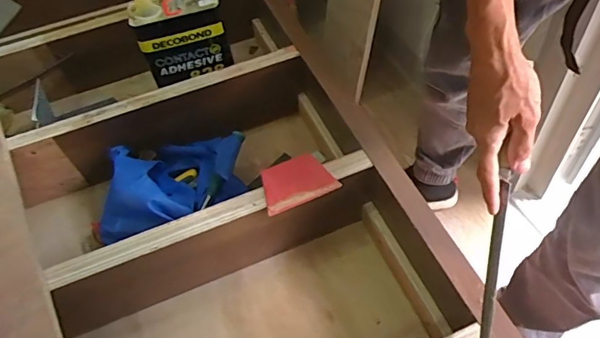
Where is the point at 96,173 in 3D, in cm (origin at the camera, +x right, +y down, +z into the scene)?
(-38.8, 0.9, 86.8)

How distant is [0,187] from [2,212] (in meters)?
0.055

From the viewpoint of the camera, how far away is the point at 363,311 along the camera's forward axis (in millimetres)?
722

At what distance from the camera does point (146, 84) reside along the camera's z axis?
103.8 cm

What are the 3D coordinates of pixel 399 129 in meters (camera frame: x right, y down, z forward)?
(0.293, -0.115, 1.334)

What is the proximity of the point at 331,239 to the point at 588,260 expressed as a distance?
39.1 centimetres

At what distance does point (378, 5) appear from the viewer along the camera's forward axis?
1.107m

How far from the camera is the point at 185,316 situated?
738 millimetres

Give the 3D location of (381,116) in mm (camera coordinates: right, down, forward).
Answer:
(238, -153, 1329)

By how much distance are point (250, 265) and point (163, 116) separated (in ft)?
1.024

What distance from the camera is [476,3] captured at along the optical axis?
40.6cm

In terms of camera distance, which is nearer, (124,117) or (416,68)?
(124,117)

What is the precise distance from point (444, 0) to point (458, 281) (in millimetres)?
375

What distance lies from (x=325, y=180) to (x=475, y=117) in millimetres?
279

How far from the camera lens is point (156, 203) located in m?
0.761

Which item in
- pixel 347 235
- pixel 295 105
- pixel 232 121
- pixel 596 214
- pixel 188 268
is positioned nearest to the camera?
pixel 596 214

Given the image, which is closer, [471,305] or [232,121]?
[471,305]

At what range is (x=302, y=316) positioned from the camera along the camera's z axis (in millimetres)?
718

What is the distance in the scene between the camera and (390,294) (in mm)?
734

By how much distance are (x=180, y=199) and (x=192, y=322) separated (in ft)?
0.687

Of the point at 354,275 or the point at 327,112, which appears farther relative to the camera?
the point at 327,112

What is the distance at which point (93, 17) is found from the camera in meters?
1.031

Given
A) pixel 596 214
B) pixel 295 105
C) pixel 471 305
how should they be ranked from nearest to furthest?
1. pixel 596 214
2. pixel 471 305
3. pixel 295 105
